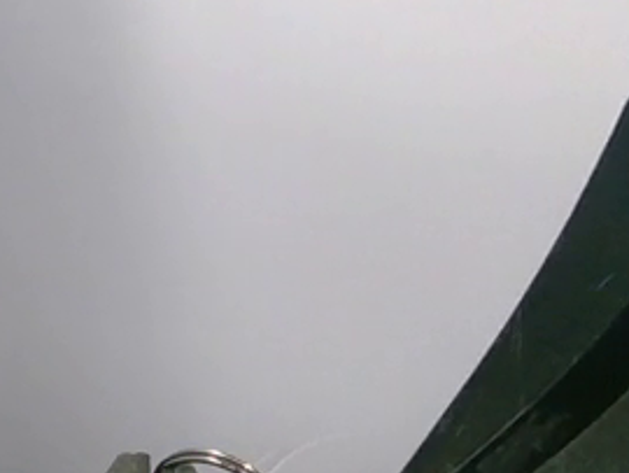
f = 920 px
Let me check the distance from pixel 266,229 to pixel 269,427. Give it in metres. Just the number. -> 0.17
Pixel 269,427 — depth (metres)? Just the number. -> 0.77
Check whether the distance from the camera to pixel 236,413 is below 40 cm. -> No.
